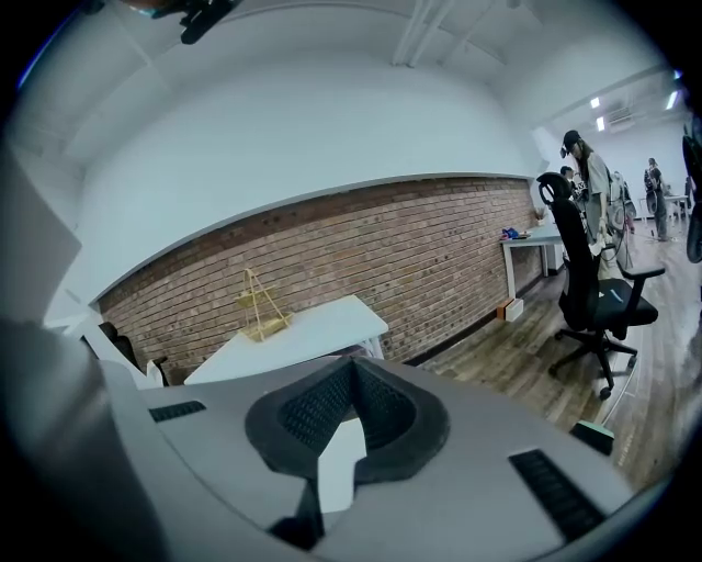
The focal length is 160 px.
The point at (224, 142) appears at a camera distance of 769 millimeters.
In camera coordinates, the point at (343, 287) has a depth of 1105 millimeters.
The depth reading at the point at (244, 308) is 991 millimeters.
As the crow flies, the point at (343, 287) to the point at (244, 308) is 696 millimeters.
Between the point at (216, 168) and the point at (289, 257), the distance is 782 millimeters.
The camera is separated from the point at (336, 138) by 912 millimeters.
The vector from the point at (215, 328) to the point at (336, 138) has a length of 1545 millimeters.
